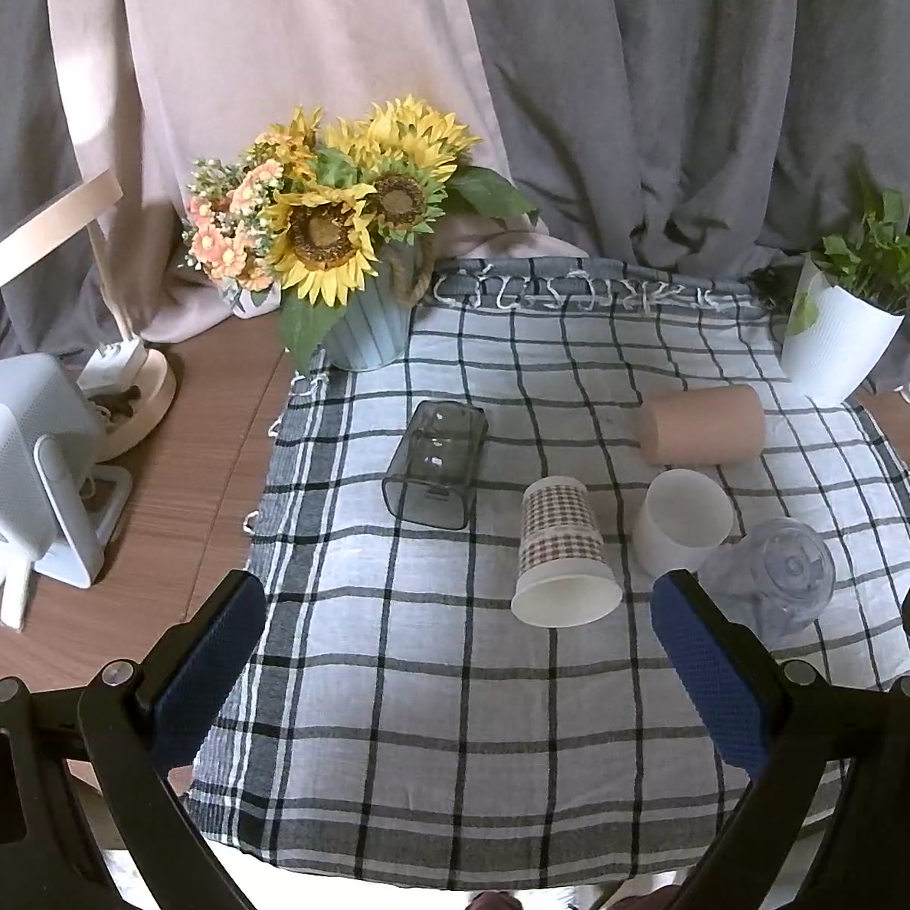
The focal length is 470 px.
Question: Now determine: the checked cloth or the tan cup at (703,425), which is farther from the camera?
A) the checked cloth
B) the tan cup
Answer: B

Question: Checking: how far is the white plant pot at (839,350) from the sunflower vase at (357,319)?
A) 0.538 m
B) 0.276 m
C) 1.048 m
Answer: A

Question: How far is the wooden table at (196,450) from me, looking through this camera?
A) 0.456 m
B) 0.933 m
Answer: A

